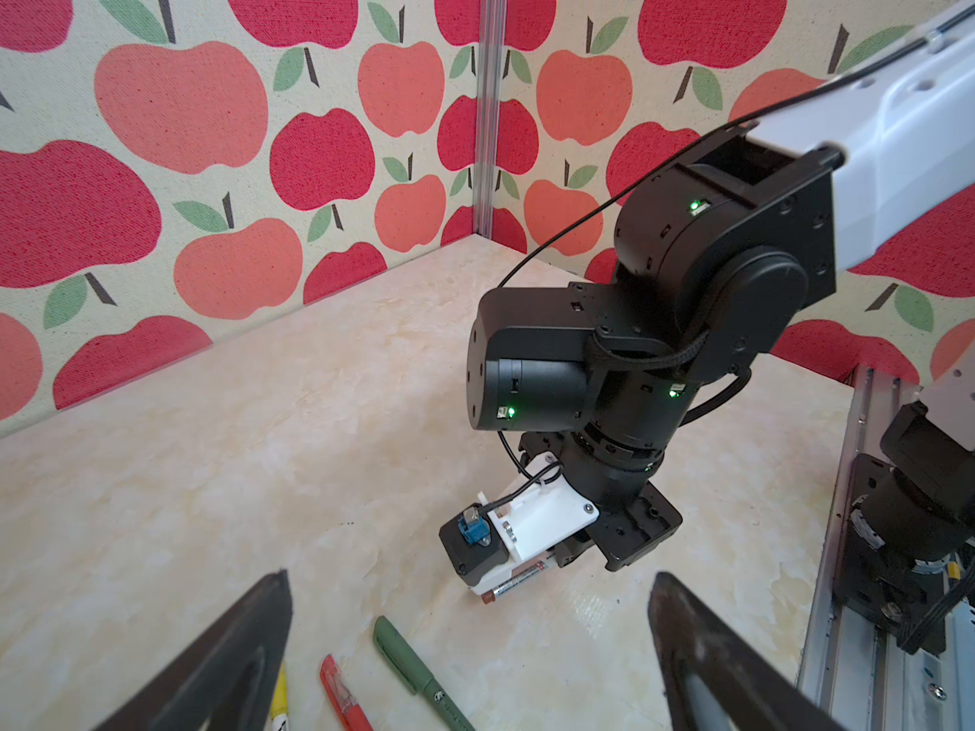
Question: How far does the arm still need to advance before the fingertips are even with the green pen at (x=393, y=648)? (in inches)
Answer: Roughly 4.8 inches ahead of the tips.

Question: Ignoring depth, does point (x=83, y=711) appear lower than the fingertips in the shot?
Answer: Yes.

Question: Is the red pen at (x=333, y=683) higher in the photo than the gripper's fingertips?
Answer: No.

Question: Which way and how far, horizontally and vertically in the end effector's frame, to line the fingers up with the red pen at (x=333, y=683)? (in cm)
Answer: Aligning the claw with the red pen at (x=333, y=683) in the end effector's frame takes 9.4 centimeters left and 23.8 centimeters down.

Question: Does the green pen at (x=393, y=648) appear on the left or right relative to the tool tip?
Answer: Going by the photo, left.

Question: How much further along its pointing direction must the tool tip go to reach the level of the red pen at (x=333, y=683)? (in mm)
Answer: About 104 millimeters along the axis.

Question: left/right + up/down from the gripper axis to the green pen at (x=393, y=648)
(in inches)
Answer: The gripper should go 2.1 inches left and 9.1 inches down.

